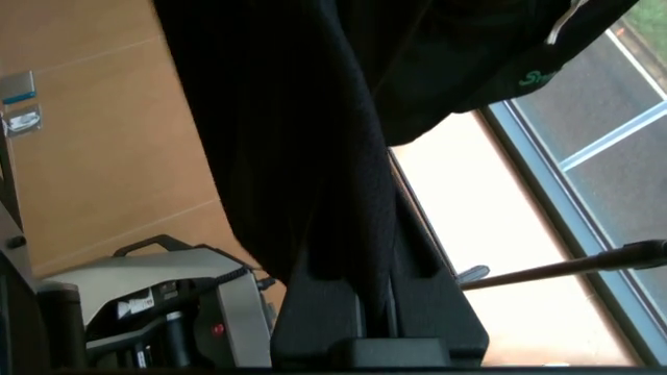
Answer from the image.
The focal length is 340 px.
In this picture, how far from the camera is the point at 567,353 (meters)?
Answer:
~1.121m.
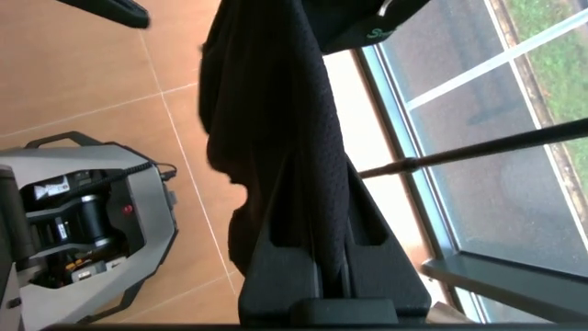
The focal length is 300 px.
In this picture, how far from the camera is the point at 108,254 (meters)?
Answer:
~1.041m.
